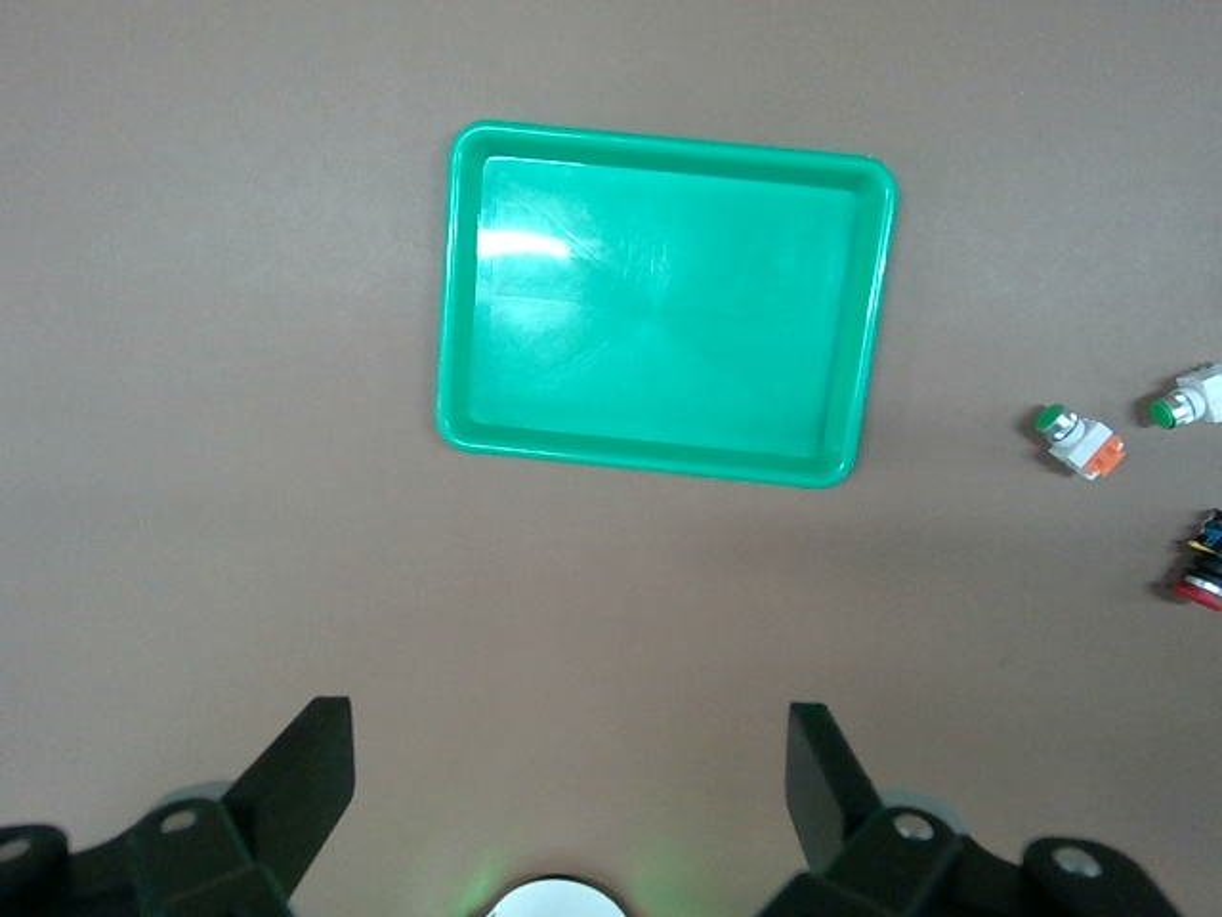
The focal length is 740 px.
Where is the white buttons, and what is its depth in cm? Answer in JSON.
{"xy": [1077, 442], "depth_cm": 57.6}
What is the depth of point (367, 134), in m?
0.58
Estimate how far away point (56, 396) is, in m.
0.63
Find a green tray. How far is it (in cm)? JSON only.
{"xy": [659, 142], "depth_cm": 55.0}
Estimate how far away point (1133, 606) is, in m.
0.63
